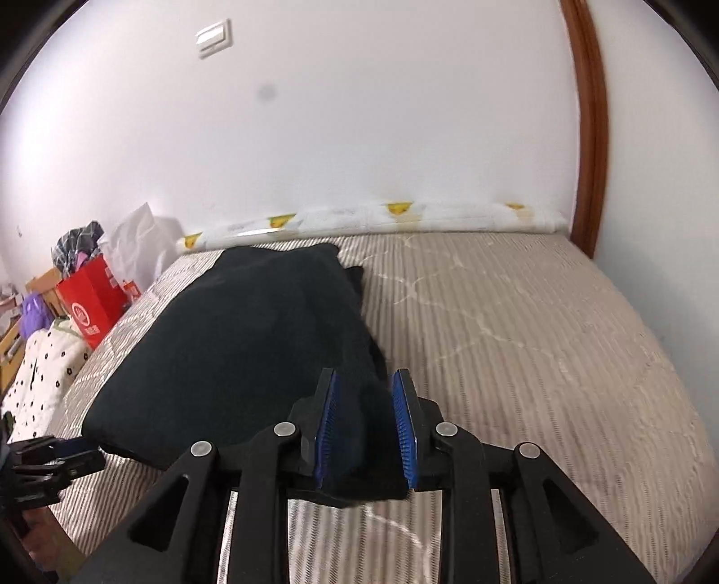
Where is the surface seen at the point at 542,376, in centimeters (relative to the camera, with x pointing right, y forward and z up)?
(17.7, 22.5, -6.9)

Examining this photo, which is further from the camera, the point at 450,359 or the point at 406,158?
the point at 406,158

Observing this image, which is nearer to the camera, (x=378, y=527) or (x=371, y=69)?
(x=378, y=527)

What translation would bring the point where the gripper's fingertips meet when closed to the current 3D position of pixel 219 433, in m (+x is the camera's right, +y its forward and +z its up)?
(-0.106, 0.043, -0.058)

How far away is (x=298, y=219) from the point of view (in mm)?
586

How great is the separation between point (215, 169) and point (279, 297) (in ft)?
1.561

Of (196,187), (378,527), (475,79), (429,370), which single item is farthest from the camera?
(196,187)

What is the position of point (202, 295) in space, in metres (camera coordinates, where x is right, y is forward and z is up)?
(-0.181, 0.284, 0.012)

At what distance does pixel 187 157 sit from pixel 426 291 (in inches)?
24.57

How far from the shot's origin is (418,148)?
52.0 centimetres

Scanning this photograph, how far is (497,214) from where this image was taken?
49.4 cm

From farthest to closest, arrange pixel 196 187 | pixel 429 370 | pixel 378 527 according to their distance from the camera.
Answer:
pixel 196 187 → pixel 429 370 → pixel 378 527

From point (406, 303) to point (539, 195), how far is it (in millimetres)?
469

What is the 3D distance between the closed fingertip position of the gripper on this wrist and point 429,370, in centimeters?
14.5

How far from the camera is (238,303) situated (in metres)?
0.276

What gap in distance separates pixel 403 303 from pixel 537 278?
0.702 ft

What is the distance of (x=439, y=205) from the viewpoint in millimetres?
533

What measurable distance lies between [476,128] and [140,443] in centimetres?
70.5

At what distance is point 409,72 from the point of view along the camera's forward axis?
41.7 cm

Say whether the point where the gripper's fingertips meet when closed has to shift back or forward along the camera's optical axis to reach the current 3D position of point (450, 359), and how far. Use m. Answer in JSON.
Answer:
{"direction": "forward", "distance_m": 0.134}

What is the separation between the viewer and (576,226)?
50.1 centimetres

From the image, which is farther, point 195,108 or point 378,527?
point 195,108

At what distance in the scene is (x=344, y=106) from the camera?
0.481 meters

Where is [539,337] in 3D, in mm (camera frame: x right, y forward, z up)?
(200, 267, -35)

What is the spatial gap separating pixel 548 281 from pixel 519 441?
0.880 feet

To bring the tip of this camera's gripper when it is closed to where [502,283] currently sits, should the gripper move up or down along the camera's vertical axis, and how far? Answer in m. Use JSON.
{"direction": "up", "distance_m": 0.068}

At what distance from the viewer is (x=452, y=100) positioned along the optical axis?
0.432 metres
